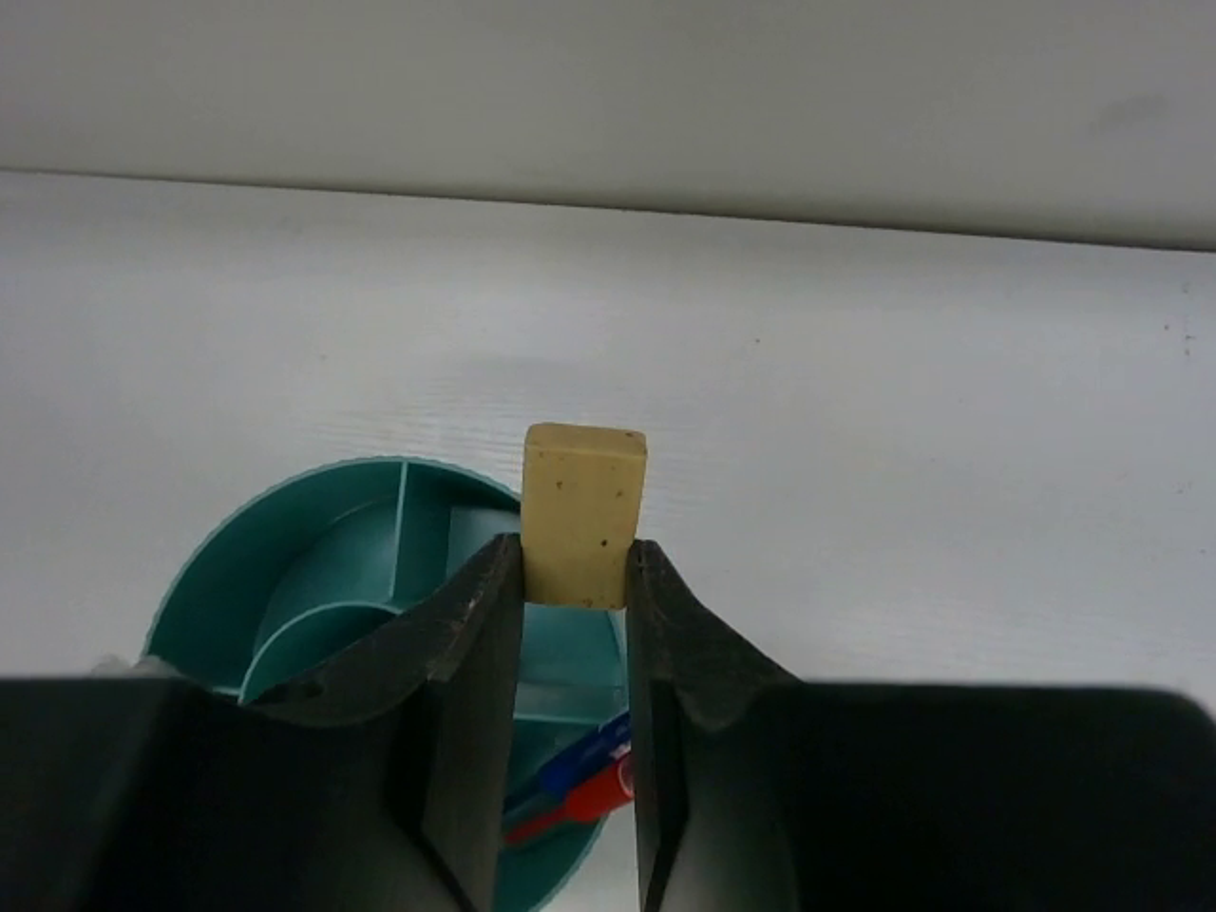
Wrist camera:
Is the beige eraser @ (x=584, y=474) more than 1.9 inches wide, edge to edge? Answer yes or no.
no
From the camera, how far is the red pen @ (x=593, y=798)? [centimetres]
20.4 centimetres
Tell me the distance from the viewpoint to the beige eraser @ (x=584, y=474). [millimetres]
140 millimetres
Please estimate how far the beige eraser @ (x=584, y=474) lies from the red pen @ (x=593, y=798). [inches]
4.4 inches
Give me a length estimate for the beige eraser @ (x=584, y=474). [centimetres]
3.5 centimetres
